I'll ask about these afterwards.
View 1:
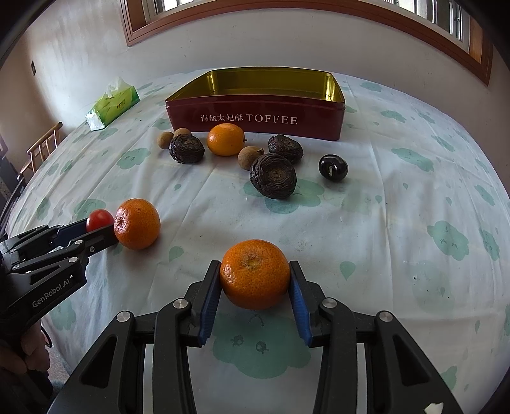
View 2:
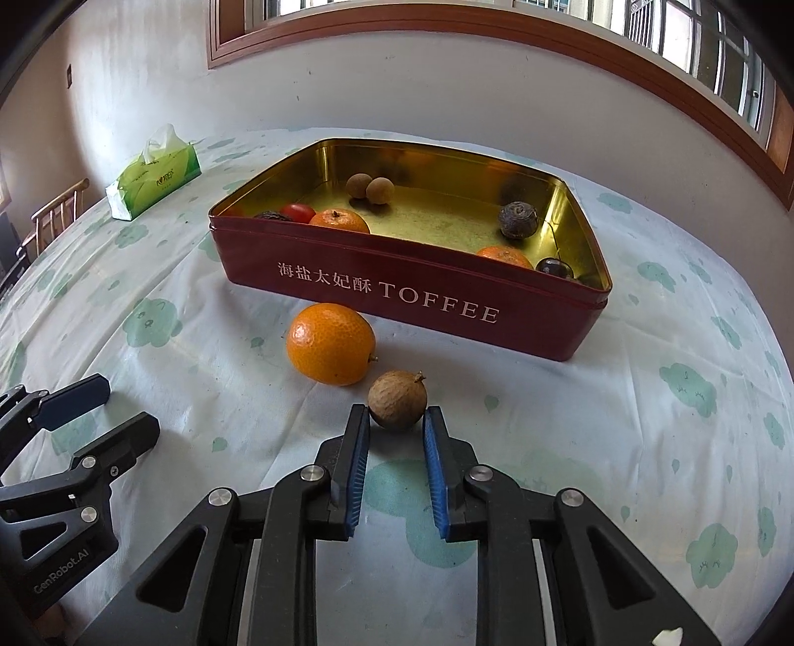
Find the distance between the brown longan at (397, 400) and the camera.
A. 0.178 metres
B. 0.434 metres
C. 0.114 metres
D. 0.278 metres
C. 0.114 metres
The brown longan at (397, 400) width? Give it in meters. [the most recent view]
0.024 metres
